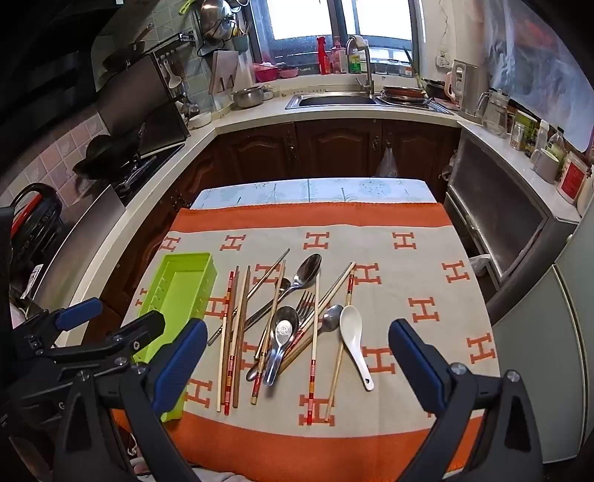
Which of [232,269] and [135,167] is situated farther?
[135,167]

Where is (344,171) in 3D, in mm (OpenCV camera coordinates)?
(213, -386, 981)

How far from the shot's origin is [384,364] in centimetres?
27.2

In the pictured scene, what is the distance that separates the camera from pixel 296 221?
48.2 cm

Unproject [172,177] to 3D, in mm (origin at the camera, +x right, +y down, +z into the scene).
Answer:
(-390, -243, 600)

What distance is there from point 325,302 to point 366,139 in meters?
0.804

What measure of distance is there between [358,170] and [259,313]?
2.810 ft

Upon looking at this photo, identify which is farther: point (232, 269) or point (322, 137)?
point (322, 137)

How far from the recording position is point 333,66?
1023 millimetres

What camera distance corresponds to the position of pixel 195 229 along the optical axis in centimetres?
51.6

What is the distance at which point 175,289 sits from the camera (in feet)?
1.315

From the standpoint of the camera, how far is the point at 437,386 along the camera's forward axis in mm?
63

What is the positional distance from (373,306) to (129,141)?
0.869 meters

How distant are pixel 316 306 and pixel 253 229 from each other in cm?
23.3

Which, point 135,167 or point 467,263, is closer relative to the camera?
point 467,263

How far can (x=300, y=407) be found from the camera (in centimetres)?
24.9

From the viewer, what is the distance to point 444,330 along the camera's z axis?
0.933 ft
